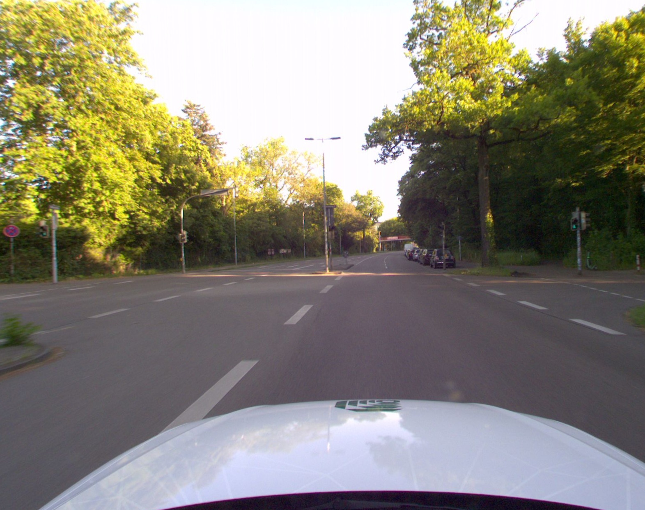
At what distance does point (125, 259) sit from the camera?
94.9 ft

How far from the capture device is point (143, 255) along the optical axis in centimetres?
3077

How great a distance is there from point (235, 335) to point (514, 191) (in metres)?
43.9

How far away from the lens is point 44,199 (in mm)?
25724

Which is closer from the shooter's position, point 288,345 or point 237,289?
point 288,345

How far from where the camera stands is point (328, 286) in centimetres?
1669

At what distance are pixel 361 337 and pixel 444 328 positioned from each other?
1.76m

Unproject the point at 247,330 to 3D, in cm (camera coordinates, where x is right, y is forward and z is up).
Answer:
(-141, 800, -144)

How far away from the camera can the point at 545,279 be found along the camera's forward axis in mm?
16512

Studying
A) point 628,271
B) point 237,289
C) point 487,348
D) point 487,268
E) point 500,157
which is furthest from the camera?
point 500,157

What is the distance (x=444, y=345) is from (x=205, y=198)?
3160 cm

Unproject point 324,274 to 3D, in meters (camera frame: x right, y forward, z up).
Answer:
(0.21, 23.84, -1.14)

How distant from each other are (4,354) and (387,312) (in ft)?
23.0

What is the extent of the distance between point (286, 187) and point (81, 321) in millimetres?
55868

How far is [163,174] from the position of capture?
3481cm

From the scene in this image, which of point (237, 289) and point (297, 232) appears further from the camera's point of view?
point (297, 232)

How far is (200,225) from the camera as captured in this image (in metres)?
36.7

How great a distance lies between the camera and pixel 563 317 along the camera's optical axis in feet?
27.0

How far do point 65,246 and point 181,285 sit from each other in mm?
9379

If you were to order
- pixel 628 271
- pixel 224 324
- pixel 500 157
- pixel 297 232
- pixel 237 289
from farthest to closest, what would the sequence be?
pixel 297 232, pixel 500 157, pixel 628 271, pixel 237 289, pixel 224 324

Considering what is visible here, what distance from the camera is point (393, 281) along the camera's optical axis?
59.9 feet

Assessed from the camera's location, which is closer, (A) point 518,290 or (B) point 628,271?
(A) point 518,290

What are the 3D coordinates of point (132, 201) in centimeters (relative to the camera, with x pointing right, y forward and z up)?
(-1176, 2643, 337)
